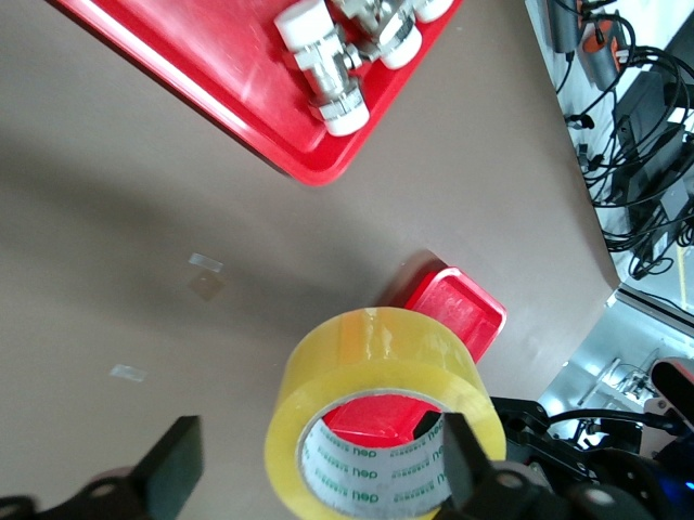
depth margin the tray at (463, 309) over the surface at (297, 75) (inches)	13.0
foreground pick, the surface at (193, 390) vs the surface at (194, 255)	surface at (194, 255)
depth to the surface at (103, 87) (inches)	11.6
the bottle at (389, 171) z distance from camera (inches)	bottle not visible
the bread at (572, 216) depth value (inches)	bread not found
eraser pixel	not in this picture
